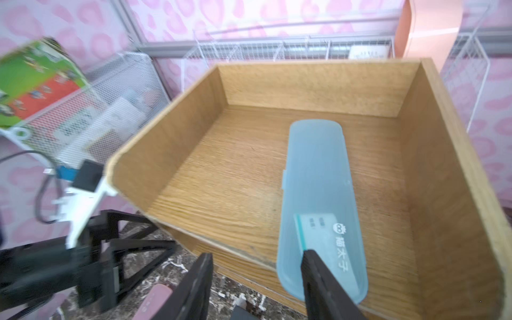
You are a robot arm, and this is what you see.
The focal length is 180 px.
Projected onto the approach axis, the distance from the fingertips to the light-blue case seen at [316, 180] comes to 11.5 cm.
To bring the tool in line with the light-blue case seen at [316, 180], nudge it right.
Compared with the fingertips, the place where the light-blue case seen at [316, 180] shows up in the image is higher.
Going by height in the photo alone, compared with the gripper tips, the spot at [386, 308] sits lower.
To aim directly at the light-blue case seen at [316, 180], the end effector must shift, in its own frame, down.
